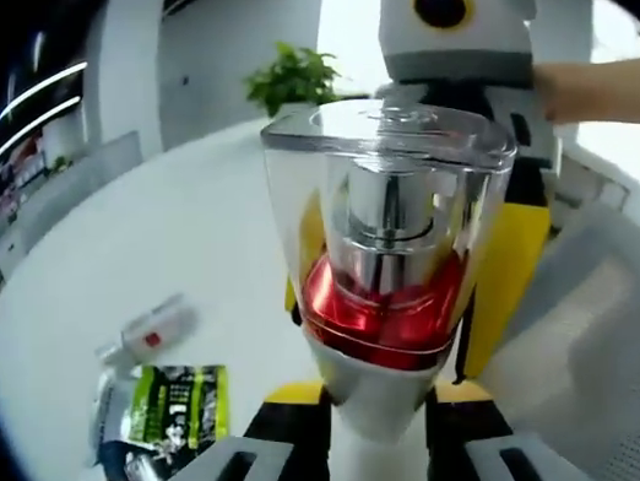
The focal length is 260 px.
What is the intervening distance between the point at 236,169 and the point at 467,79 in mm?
596

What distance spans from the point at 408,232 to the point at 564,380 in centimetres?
24.2

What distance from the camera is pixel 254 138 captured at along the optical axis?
959mm

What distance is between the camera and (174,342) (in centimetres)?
20.6

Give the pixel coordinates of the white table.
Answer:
[136, 236]

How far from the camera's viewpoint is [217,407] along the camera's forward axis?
0.15 metres

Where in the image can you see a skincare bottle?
[386, 212]

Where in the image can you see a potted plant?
(294, 76)

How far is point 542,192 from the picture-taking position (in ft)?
0.19

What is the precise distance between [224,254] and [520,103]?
0.33 m

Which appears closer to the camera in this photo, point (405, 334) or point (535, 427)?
point (405, 334)

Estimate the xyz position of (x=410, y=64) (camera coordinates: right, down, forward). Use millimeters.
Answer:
(42, -95, 109)

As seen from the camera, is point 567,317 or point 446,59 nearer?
point 446,59

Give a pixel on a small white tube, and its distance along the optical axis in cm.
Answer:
(153, 328), 19.2 cm

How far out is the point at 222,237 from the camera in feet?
1.16

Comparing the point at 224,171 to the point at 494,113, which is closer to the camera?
the point at 494,113

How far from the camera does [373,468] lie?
0.381 ft

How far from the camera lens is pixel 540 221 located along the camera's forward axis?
54mm

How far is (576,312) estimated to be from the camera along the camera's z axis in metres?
0.15

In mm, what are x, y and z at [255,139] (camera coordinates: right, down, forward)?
(-258, -388, 932)
